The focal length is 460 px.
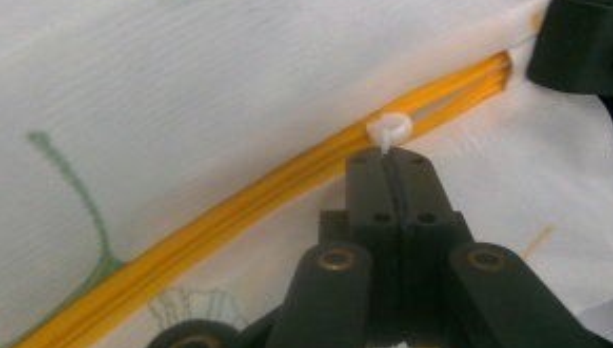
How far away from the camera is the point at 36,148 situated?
113 mm

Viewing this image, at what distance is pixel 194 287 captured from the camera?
0.333ft

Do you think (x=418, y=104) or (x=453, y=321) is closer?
(x=453, y=321)

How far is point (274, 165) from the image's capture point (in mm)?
108

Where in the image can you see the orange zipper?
[213,226]

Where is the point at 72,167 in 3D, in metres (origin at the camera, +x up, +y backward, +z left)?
(0.002, -0.116, 0.057)

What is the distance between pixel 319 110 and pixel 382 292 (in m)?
0.06

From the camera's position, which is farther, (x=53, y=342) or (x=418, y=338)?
(x=53, y=342)

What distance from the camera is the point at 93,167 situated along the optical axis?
0.12 metres

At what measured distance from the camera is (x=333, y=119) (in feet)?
0.38

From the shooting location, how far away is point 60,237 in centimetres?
11.2

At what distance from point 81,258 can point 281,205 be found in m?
0.05

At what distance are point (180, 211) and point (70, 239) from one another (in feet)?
0.08

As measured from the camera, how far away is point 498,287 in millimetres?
60

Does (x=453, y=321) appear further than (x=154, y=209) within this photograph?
No

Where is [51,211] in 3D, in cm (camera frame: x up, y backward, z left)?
(-0.9, -11.3, 6.0)

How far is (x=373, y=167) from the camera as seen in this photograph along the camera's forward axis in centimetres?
9.4

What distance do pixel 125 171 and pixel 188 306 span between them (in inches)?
1.63
